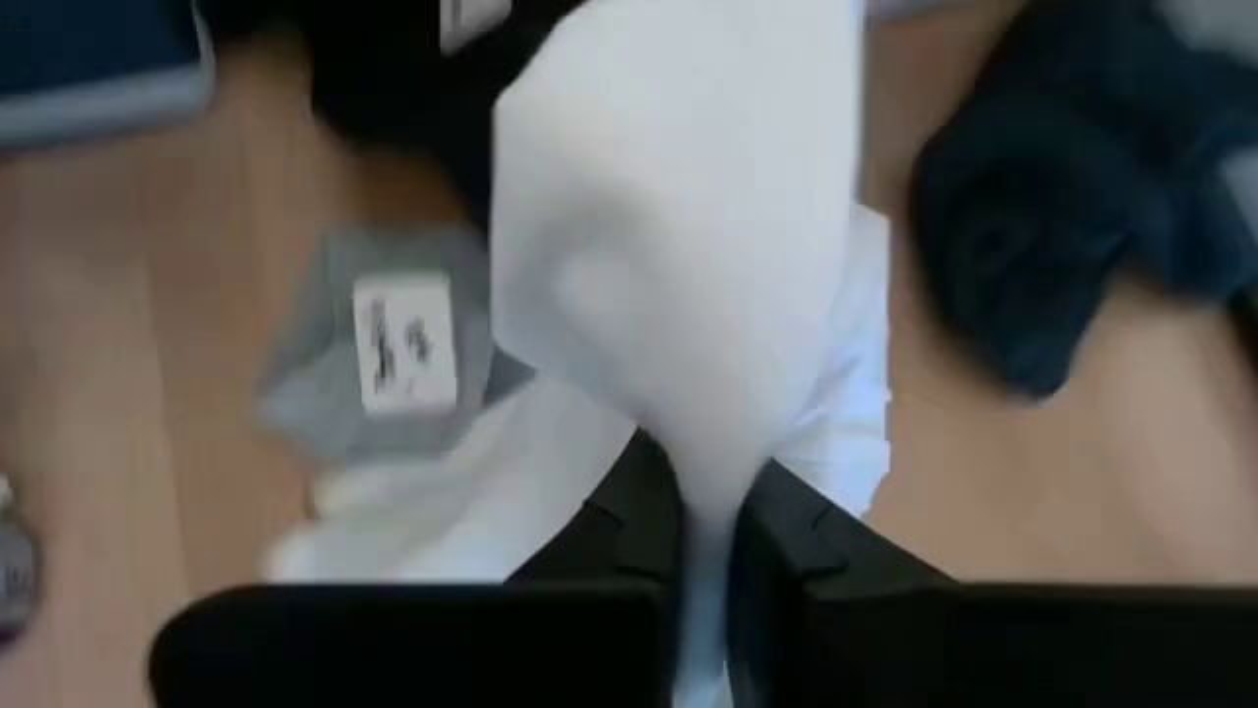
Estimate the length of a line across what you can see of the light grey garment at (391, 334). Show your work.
True span ≈ 10.7 cm
Endpoints: (387, 233), (397, 457)
Span in the image = sqrt((397 - 387)^2 + (457 - 233)^2) = 224 px
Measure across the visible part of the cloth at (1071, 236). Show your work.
True span ≈ 18.7 cm
Endpoints: (984, 360), (1202, 51)
Span in the image = sqrt((1202 - 984)^2 + (360 - 51)^2) = 378 px
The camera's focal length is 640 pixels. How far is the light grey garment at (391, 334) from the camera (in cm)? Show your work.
Distance = focal length * true span / span in the image = 640 * 10.7 / 224 = 30.6 cm
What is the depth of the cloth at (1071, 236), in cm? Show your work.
Distance = focal length * true span / span in the image = 640 * 18.7 / 378 = 31.7 cm
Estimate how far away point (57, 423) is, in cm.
26.9
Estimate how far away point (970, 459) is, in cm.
32.2
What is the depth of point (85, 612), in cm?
25.3
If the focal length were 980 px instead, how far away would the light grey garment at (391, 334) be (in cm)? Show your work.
Distance = focal length * true span / span in the image = 980 * 10.7 / 224 = 46.8 cm
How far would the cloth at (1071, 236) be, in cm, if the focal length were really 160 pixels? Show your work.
Distance = focal length * true span / span in the image = 160 * 18.7 / 378 = 7.9 cm
